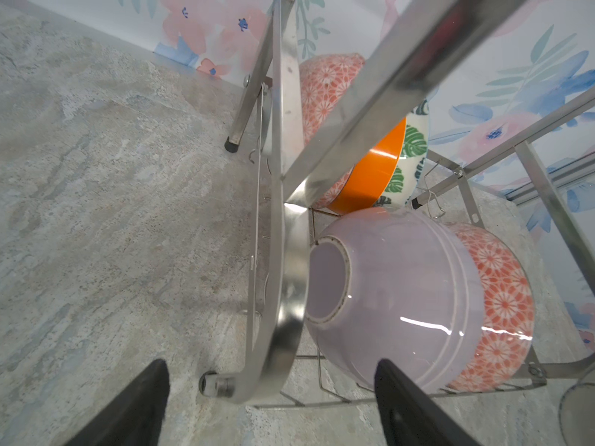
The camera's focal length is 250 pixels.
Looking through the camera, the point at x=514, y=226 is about 60 cm away.
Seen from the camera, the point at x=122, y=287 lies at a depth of 18 cm.
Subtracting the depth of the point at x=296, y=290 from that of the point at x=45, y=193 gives 9 cm.
